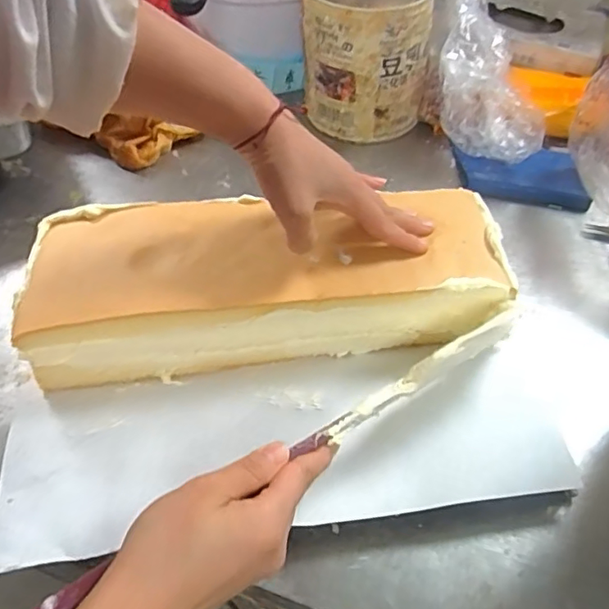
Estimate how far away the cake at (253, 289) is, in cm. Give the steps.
Endpoints: (13, 309), (505, 257)
True size ≈ 38.8 cm
Size in pixels = √((505 - 13)² + (309 - 257)²) = 495 px
Focal length ≈ 570 px
Distance from the camera = focal length · true size / size in pixels = 570 · 38.8 / 495 = 44.7 cm
